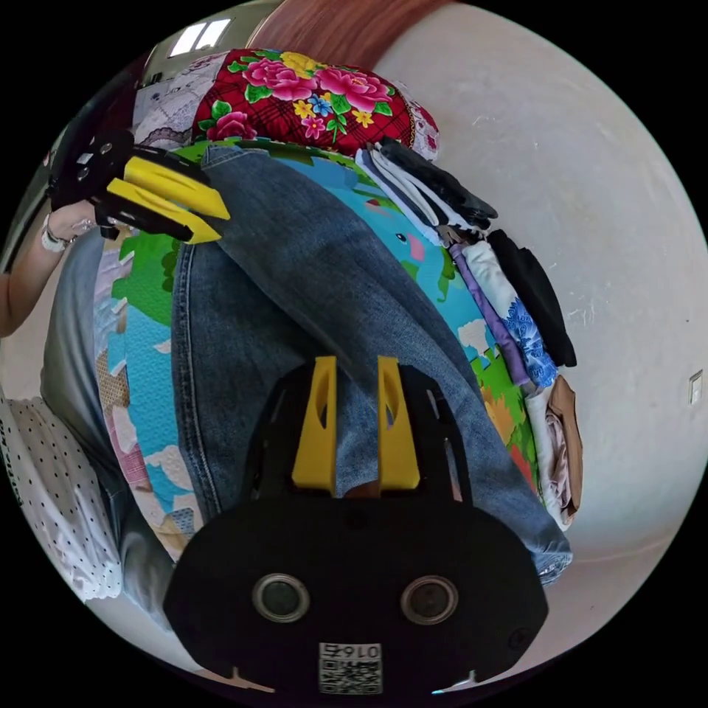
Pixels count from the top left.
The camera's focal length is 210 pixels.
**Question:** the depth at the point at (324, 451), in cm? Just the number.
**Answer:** 6.8

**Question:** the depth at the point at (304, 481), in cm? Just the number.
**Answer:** 5.8

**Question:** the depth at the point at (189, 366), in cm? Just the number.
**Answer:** 14.7

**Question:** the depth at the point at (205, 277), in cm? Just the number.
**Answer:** 17.4

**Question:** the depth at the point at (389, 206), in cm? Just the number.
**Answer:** 42.4

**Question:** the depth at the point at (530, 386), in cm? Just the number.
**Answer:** 42.4

